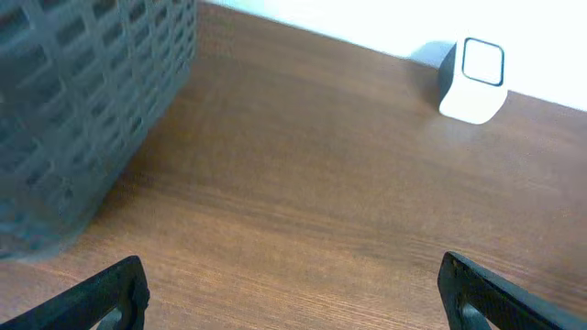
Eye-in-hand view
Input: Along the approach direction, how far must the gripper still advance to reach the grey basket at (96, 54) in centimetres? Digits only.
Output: 15.7
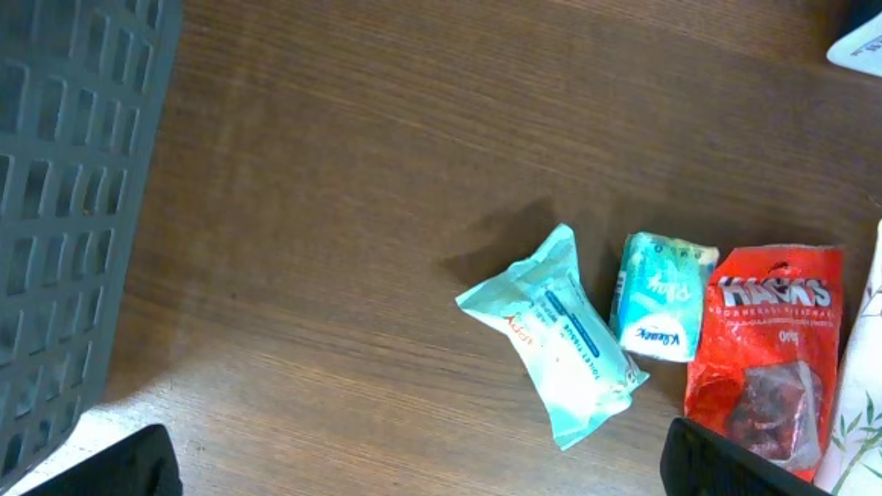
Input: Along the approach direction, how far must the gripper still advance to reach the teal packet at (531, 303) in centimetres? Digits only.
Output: 19.2
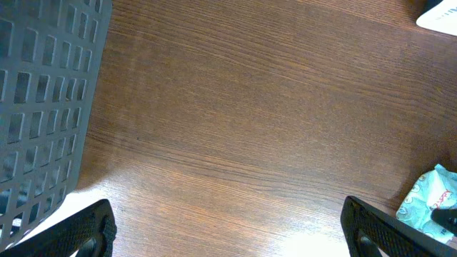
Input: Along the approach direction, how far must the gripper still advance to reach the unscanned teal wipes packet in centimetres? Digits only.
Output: 17.6
